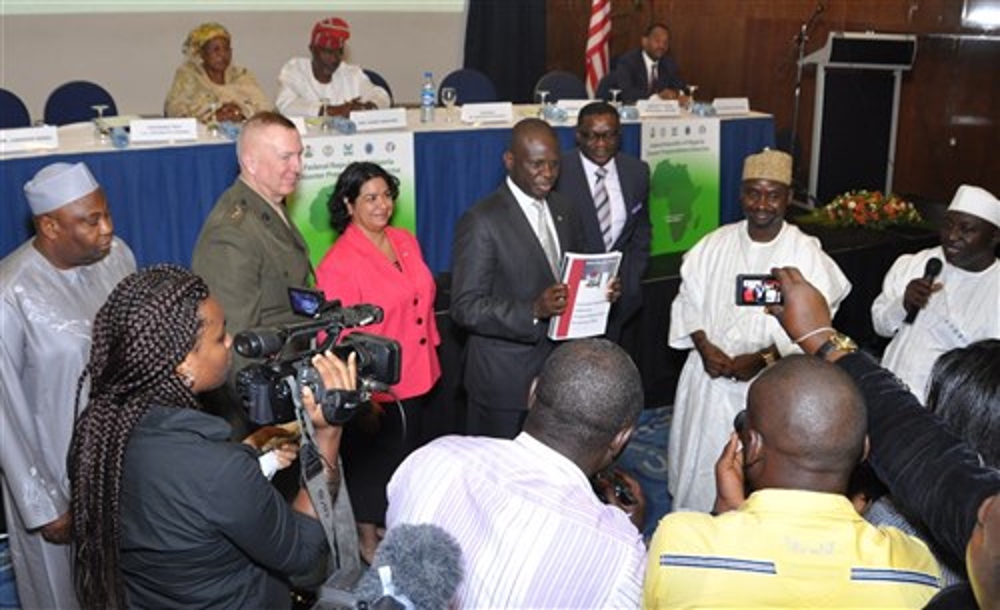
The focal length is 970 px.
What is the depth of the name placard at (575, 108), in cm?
602.9
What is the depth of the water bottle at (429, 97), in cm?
555.5
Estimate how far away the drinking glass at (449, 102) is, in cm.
594.1
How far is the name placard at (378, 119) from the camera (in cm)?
515.2
